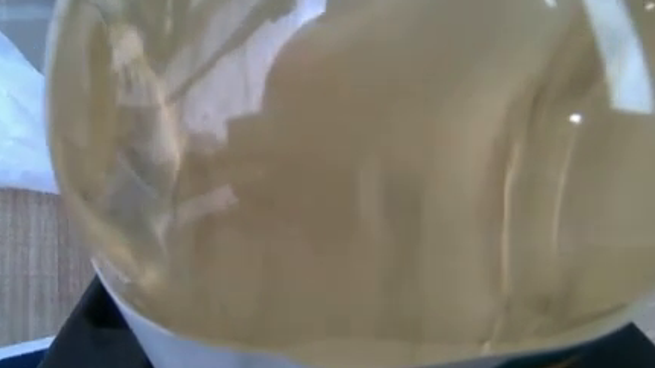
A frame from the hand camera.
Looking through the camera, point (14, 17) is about 25.0 cm away.
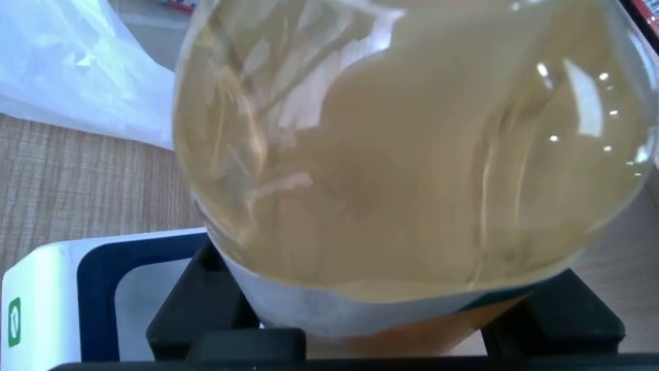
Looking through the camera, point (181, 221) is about 23.2 cm away.
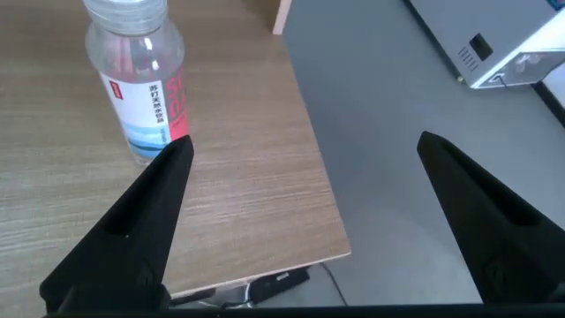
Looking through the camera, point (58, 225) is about 26.3 cm away.
